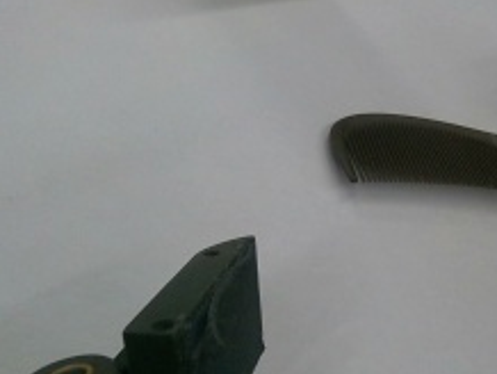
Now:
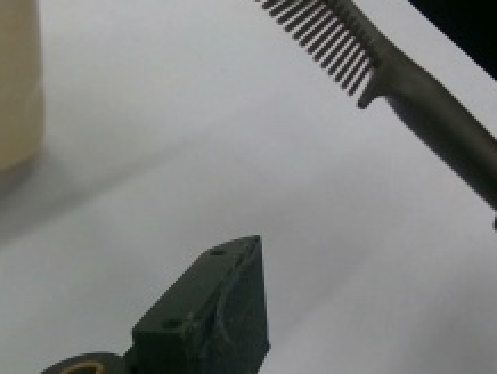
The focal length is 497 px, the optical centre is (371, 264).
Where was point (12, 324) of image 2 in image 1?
[298, 39]
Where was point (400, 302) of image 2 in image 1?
out of view
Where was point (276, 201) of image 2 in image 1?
[444, 30]
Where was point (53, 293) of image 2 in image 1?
[318, 32]
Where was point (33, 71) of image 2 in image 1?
out of view
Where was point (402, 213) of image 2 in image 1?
out of view
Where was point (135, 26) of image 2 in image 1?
out of view
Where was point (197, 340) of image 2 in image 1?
on the gripper
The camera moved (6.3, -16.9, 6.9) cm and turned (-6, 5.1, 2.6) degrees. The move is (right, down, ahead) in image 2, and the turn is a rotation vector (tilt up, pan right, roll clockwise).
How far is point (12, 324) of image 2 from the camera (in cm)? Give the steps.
In image 1: (298, 39)
Lens distortion: small
With the camera's turn undone = (298, 39) rotated by (6, -5.1, -2.6) degrees = (234, -27)
Shift in y = -27 − 324 = -351 px
Pixels from centre = -27 − 264 = -291 px
Depth = (focal length × move down − pixels from centre × move ahead) / shift = (497 × (-16.9) − (-291) × 6.9) / (-351) = (-8399.3 − (-2007.9)) / (-351) = -6391.4 / (-351) = 18.2 cm
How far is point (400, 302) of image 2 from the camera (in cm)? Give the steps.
In image 1: out of view, so can't triangulate
Estimated depth ≈ 26.6 cm
